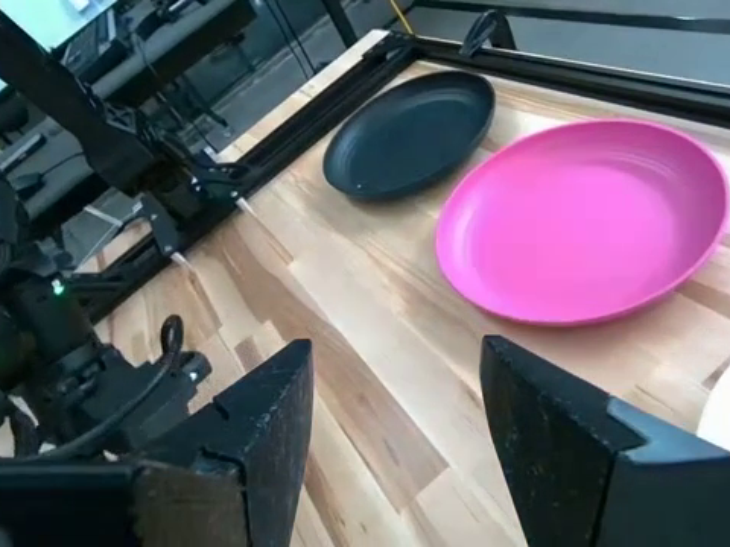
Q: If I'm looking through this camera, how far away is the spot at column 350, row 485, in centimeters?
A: 32.9 cm
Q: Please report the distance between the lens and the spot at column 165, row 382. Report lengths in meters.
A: 0.306 m
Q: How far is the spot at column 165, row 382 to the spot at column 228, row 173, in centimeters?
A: 41.9 cm
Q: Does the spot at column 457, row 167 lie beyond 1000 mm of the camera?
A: nope
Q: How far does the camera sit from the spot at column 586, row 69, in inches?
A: 18.7 in
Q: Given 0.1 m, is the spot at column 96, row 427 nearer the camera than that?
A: nope
